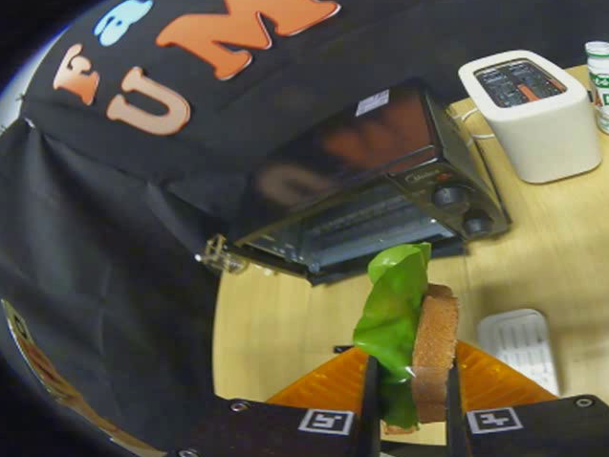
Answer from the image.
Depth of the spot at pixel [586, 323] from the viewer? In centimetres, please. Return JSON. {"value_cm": 19.2}
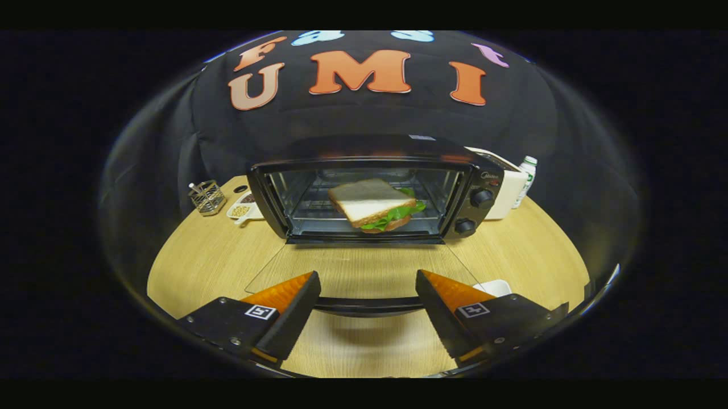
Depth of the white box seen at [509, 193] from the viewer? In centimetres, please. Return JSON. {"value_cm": 30.0}
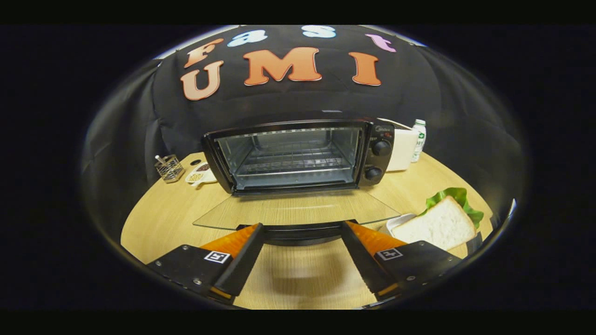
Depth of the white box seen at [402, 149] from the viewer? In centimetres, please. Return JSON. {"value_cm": 32.9}
